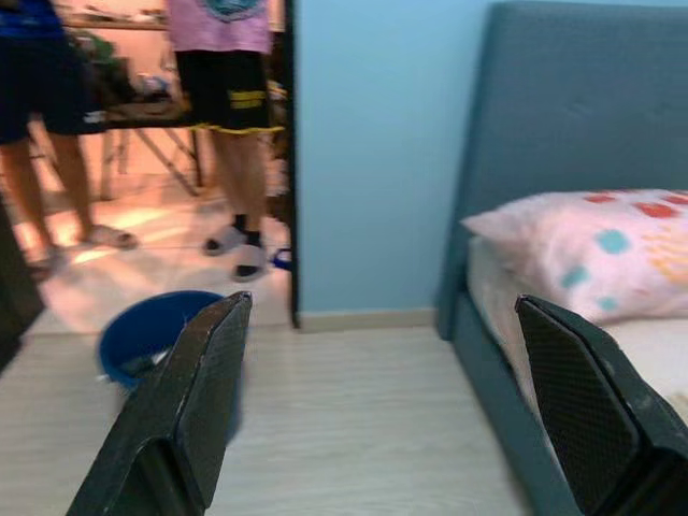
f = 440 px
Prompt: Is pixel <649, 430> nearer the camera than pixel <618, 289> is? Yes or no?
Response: yes

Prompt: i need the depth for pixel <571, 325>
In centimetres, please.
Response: approximately 9.0 centimeters

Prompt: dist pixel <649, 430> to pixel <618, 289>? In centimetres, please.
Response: approximately 67.5 centimeters

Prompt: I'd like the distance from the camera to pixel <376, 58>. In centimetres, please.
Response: approximately 94.2 centimeters

